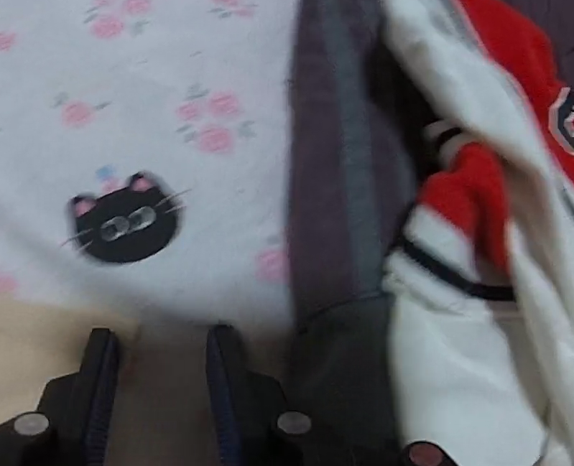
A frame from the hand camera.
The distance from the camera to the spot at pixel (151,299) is 11.9cm.
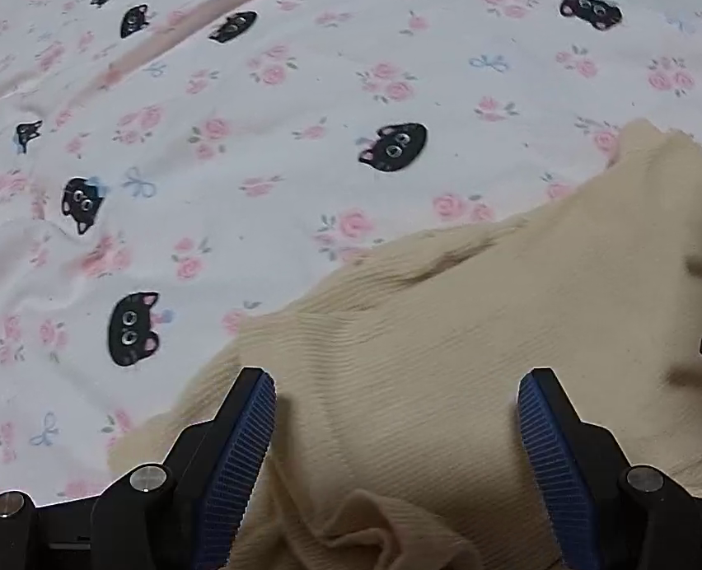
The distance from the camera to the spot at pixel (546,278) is 15.2cm.
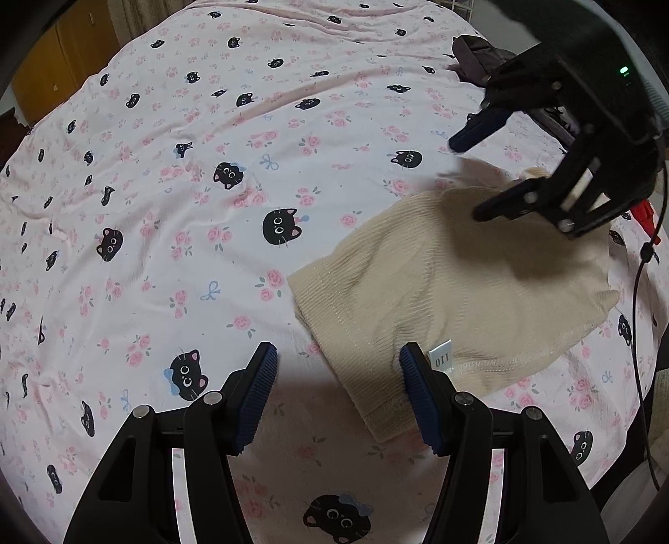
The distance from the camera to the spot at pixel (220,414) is 7.0cm.
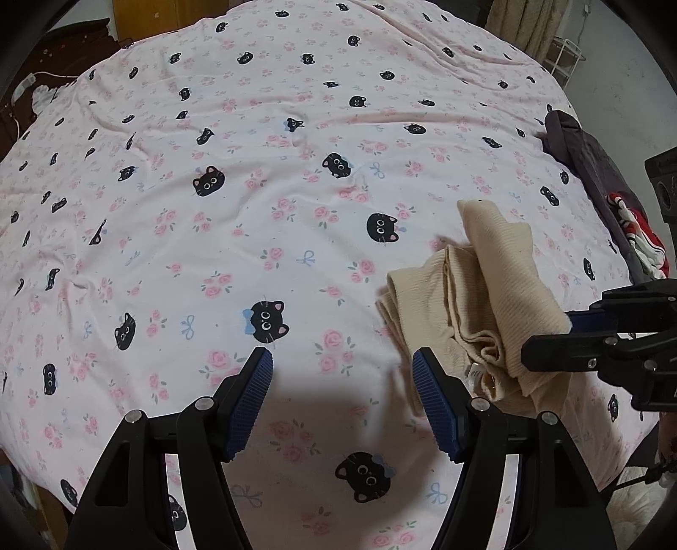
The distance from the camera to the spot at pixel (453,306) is 16.5cm.
